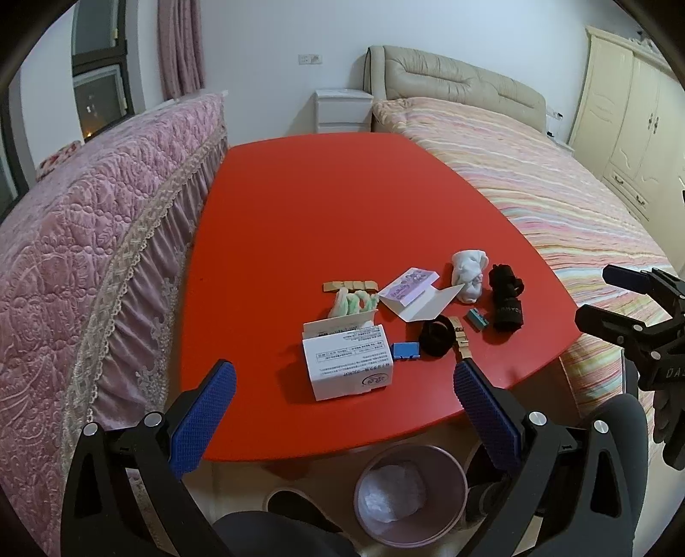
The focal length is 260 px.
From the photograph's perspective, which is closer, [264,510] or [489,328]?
[489,328]

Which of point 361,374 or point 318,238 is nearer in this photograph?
point 361,374

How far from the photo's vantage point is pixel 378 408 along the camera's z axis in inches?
8.03

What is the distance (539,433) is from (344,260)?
11.02 inches

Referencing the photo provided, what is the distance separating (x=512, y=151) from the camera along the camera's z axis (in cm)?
98.8

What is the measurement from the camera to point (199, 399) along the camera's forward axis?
7.7cm

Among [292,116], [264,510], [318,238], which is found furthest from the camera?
[292,116]

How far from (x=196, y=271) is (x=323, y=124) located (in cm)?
151.9

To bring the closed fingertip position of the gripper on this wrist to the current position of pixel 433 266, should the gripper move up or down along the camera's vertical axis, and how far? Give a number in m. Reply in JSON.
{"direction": "up", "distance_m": 0.064}

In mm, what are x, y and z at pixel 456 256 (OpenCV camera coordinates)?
(134, -42, 299)

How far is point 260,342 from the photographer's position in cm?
24.0

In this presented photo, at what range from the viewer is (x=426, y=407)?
0.671ft

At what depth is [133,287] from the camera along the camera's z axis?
275 mm

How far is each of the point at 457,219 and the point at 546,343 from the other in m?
0.24

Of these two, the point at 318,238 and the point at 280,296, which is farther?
the point at 318,238

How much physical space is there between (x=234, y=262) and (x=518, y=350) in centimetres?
35.2

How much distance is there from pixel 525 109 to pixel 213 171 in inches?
90.94

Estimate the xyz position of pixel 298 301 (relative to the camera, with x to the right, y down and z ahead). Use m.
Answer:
(-0.049, 0.012, 0.274)

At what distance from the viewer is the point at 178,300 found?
15.45 inches

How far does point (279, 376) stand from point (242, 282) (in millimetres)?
125

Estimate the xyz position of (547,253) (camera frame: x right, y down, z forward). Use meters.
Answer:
(0.442, -0.079, 0.448)

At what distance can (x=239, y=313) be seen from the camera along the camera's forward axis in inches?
10.23

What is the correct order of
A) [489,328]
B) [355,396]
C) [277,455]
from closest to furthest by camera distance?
[277,455] → [355,396] → [489,328]

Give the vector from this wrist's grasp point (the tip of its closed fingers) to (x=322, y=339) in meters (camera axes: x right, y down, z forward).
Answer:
(-0.018, 0.003, 0.069)

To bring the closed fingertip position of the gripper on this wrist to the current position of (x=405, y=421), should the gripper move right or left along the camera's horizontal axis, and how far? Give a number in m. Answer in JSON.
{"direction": "right", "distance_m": 0.050}

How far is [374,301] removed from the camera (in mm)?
249

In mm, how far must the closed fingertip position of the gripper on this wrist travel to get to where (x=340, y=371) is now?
64
